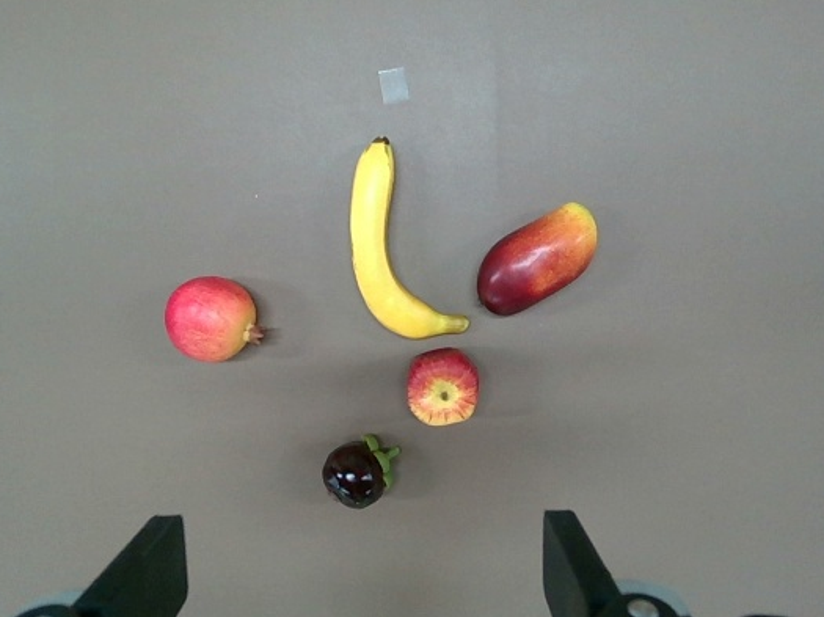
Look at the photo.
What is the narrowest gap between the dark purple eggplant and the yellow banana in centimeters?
10.1

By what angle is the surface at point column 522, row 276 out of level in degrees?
7

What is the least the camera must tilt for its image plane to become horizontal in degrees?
10

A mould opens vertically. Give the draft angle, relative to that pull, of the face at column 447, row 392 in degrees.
82

